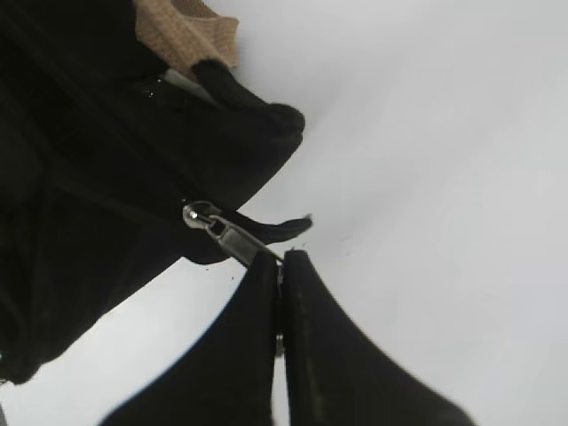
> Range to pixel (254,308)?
About 8.8 centimeters.
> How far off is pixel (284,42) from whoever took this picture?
About 30.5 centimeters.
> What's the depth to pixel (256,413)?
About 5.6 centimeters.
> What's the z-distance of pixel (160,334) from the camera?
About 31.8 centimeters.
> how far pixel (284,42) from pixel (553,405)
About 36.7 centimeters.
